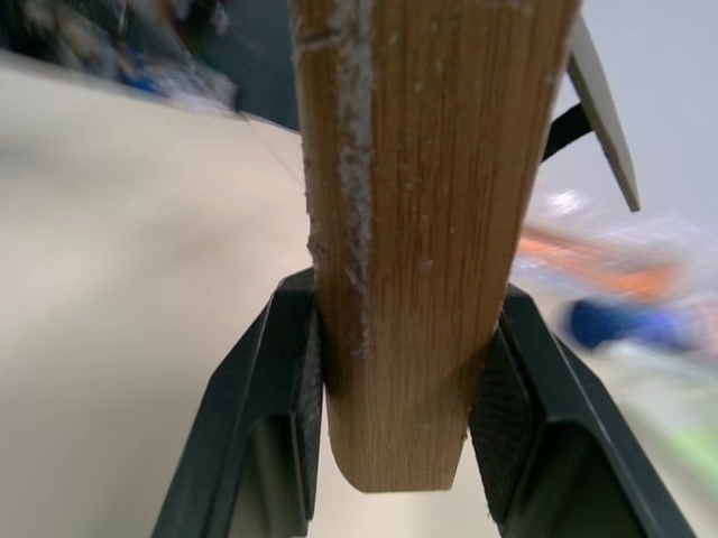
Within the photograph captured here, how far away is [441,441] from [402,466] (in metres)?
0.013

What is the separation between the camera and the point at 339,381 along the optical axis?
0.076m

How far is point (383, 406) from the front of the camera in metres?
0.077

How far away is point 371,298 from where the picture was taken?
0.063m

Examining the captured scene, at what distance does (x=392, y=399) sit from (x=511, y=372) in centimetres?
2.2

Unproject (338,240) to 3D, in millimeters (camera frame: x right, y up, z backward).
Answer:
(-2, 4, -60)

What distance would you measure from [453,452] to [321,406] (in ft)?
0.105

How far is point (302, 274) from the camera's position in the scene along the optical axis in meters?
0.083

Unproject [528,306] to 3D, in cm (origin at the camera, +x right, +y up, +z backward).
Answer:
(2.9, -0.6, -7.2)

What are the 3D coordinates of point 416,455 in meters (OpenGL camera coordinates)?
(0.013, -0.038, -0.090)

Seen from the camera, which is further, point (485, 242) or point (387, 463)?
point (387, 463)

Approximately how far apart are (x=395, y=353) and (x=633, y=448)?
34mm

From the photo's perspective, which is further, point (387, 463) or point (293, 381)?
point (387, 463)

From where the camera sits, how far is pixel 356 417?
80mm

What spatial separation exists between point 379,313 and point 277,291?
0.020 metres

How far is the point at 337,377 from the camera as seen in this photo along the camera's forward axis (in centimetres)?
7.6

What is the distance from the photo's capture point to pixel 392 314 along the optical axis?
64mm

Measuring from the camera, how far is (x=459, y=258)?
6.1cm

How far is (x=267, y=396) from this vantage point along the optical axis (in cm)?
5.9

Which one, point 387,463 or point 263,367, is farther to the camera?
point 387,463
